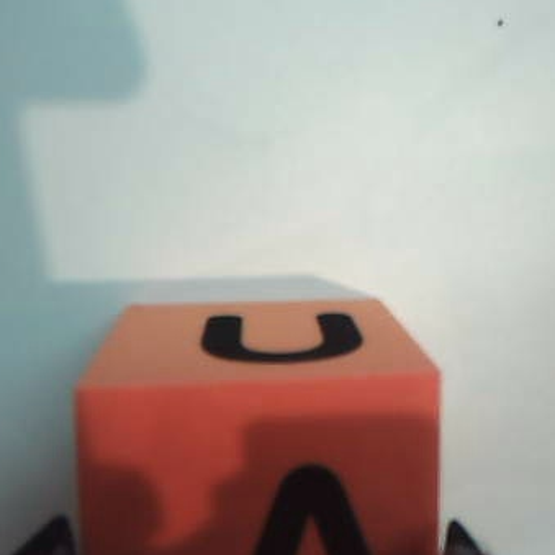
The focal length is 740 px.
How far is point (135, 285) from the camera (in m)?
0.152
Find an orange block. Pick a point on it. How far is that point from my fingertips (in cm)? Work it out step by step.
Where the fingertips would meet: pixel (255, 548), depth ≈ 9.5 cm
Orange block: pixel (257, 437), depth ≈ 11.1 cm
Ahead = object depth - fingertip depth = 11.1 - 9.5 = 1.6 cm
Right of the fingertips ≈ -0.1 cm
Down from the fingertips ≈ -1.0 cm
Distance = sqrt(ahead^2 + right^2 + down^2) = sqrt(1.6^2 + (-0.1)^2 + (-1.0)^2) = 1.9 cm
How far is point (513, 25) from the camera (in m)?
0.154
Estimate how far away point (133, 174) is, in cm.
14.9
